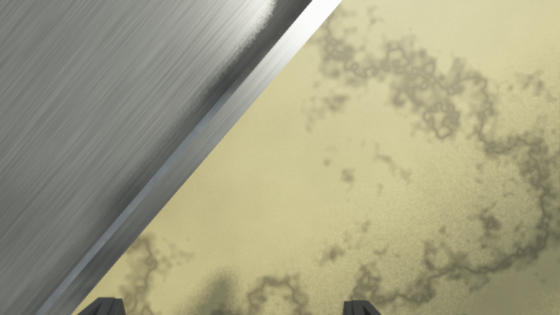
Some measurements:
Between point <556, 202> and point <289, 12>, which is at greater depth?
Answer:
point <556, 202>
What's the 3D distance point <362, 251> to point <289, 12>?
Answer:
4.0 inches
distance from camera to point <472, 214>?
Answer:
8.3 inches
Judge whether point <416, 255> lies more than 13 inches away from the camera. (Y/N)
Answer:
N
